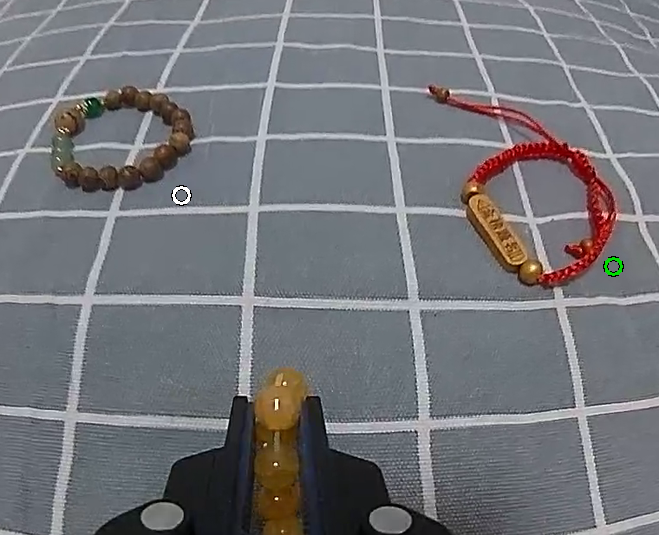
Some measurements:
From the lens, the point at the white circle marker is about 18 centimeters away.
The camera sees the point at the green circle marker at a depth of 17 centimeters.
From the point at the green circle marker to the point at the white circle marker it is 16 centimeters.
